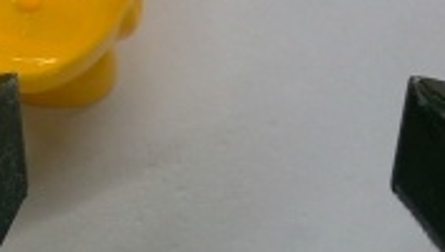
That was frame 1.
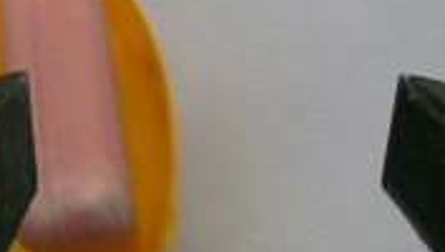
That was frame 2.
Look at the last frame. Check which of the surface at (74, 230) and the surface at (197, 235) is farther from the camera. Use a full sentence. Between the surface at (197, 235) and the surface at (74, 230), the one that lies farther from the camera is the surface at (197, 235).
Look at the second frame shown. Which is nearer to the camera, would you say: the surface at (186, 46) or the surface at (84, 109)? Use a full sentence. The surface at (186, 46) and the surface at (84, 109) differ in depth, and the closer of them is the surface at (84, 109).
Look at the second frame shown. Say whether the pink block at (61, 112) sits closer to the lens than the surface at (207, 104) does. Yes
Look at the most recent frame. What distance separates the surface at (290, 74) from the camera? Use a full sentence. The surface at (290, 74) is at a depth of 23.5 centimeters.
